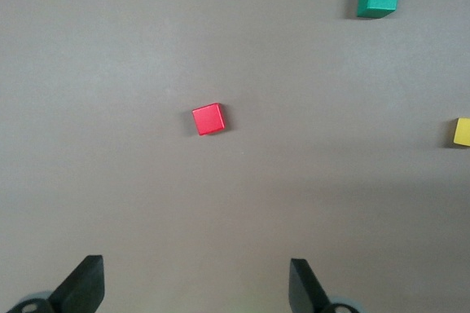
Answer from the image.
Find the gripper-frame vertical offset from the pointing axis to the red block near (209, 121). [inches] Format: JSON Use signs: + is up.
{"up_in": 4}
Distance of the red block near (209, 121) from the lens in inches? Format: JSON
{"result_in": 23}
